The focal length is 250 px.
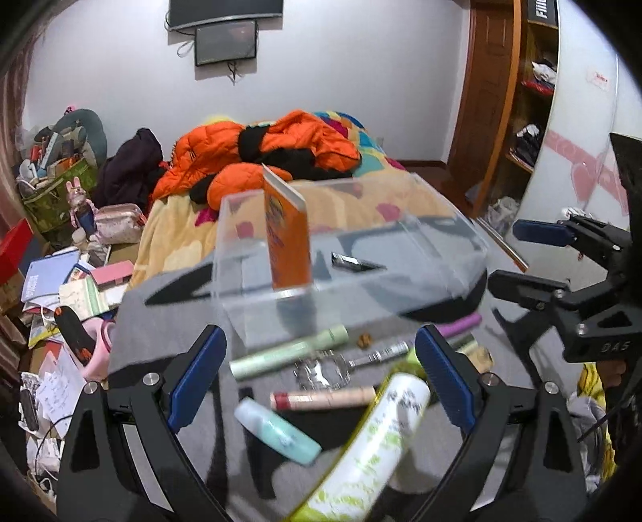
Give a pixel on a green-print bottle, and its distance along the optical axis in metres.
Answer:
(373, 442), 0.126 metres

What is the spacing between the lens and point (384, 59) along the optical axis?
1426 millimetres

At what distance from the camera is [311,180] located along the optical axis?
2.063 ft

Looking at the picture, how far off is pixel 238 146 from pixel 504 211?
1560 millimetres

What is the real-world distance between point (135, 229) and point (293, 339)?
77.3 centimetres

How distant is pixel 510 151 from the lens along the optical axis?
109.6 cm

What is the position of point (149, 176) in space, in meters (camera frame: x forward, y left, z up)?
(0.767, 0.682, 0.330)

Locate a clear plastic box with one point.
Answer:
[441,257]

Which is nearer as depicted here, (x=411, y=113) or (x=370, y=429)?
(x=370, y=429)

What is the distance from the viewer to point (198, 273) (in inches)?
10.92

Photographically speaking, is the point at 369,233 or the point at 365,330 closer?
the point at 365,330

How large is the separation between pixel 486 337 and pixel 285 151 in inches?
23.25

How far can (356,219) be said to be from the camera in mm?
332

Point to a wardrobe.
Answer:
(522, 100)

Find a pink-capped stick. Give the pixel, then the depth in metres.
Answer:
(321,400), 0.168 metres

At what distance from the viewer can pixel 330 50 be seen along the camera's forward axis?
51.00 inches

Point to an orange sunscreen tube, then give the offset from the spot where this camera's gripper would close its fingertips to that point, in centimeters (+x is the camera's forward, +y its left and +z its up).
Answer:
(287,241), offset (3.3, 2.2, 4.7)

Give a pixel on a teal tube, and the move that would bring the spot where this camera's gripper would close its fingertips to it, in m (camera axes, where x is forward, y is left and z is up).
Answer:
(277,432), offset (0.018, 0.032, -0.093)

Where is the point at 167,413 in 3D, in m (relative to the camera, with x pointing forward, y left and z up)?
(0.053, 0.047, -0.047)

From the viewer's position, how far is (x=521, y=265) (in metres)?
1.129

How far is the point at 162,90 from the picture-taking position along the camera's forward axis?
1076 mm

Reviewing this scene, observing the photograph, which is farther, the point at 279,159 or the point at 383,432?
the point at 279,159

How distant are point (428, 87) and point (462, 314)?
233.2cm
